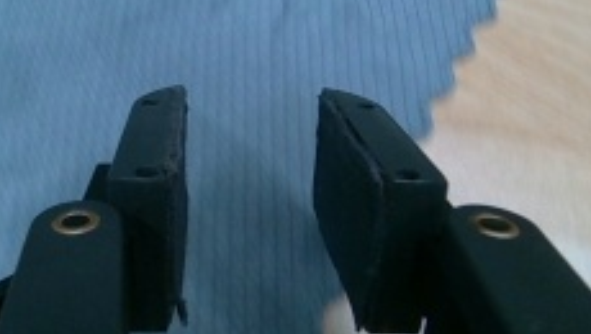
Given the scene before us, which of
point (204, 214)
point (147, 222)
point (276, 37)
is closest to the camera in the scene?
point (147, 222)

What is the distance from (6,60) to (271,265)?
0.257 ft

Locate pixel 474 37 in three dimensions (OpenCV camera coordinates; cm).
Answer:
(4.3, -3.2, 14.4)

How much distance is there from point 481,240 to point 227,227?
5.6 cm

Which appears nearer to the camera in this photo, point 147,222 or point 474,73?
point 147,222

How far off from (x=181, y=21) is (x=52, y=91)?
0.04m

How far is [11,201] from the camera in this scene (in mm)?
110

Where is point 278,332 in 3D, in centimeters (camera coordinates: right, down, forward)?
(-0.4, 3.1, 10.8)

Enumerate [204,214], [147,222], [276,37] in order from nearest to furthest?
1. [147,222]
2. [204,214]
3. [276,37]

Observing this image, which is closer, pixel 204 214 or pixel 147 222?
pixel 147 222

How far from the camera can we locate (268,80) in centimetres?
13.1

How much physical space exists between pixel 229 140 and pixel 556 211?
0.07m

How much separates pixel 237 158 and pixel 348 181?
0.137 feet

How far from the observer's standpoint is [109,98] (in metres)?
0.12

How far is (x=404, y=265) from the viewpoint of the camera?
77 millimetres

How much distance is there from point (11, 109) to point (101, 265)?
7.7 cm

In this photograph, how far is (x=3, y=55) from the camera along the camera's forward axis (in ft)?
0.41

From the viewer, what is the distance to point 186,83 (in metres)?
0.13

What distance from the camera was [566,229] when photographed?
0.413ft

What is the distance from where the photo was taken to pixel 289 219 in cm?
11.7

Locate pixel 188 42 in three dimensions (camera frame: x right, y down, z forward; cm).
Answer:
(-2.6, -3.0, 13.2)

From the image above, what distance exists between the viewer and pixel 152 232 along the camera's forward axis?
7.1 centimetres

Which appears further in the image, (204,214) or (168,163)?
(204,214)
